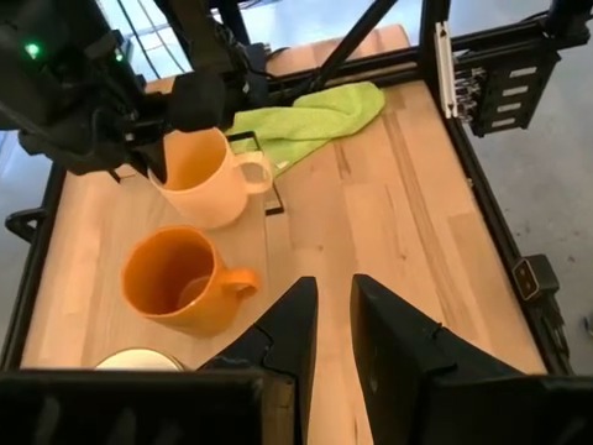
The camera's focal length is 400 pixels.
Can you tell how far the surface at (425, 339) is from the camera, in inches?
The camera is 3 inches from the surface at (425, 339).
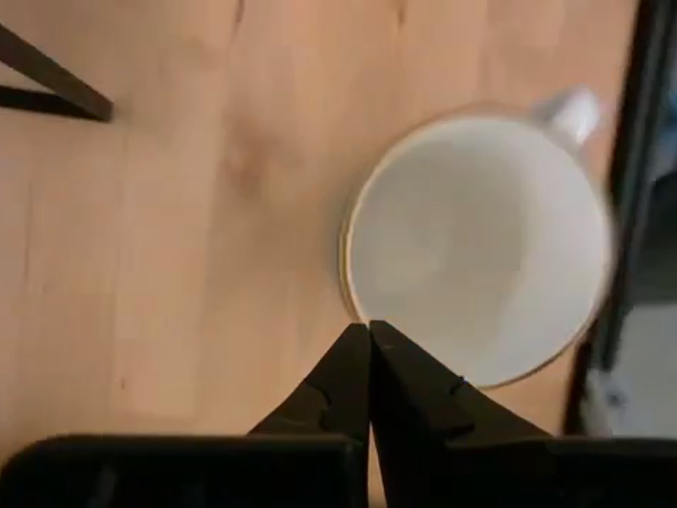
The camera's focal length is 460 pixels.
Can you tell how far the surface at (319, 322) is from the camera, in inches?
The camera is 10 inches from the surface at (319, 322).
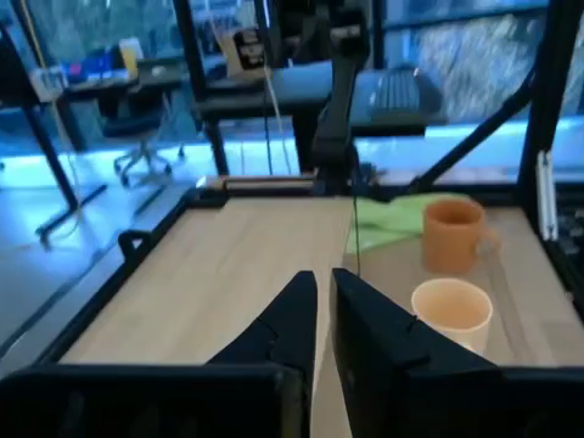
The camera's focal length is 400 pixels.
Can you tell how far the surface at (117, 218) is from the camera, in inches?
The camera is 120 inches from the surface at (117, 218).
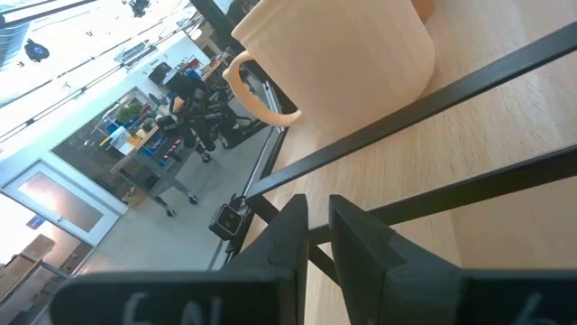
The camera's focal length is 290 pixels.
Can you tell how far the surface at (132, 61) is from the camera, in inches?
The camera is 171 inches from the surface at (132, 61).
